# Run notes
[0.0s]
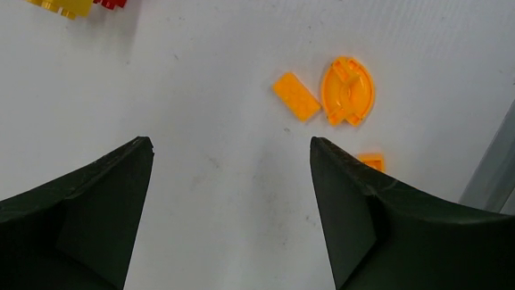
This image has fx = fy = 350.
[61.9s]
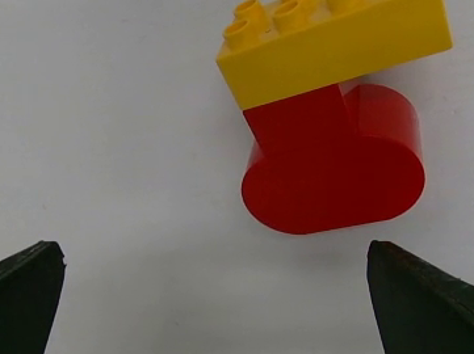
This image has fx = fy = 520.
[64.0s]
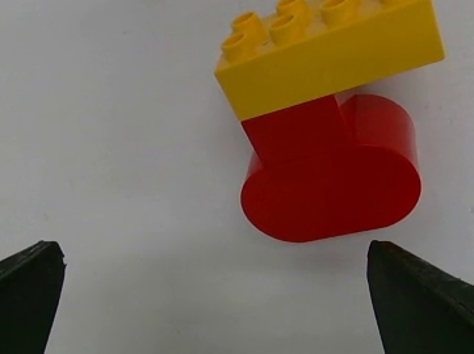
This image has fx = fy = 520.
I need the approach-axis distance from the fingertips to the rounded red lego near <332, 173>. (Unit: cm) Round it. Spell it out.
three centimetres
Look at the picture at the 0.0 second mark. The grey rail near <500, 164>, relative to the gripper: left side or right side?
right
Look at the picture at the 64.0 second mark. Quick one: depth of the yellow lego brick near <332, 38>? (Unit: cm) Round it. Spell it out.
fourteen centimetres
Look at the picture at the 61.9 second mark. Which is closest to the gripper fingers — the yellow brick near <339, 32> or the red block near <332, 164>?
the red block
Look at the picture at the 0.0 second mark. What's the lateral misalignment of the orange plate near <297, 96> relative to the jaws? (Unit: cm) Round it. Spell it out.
right four centimetres
